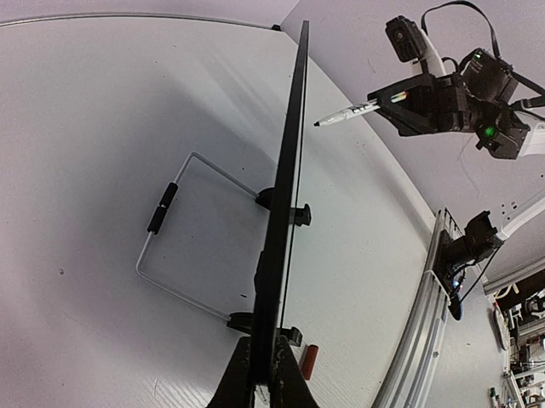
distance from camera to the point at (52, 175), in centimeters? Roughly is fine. 22 cm
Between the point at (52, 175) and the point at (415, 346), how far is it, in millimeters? 523 mm
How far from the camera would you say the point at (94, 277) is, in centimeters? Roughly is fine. 21 cm
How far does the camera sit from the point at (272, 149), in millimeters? 426 mm
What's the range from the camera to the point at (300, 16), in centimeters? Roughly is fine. 77 cm
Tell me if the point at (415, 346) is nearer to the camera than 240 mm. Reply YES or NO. NO
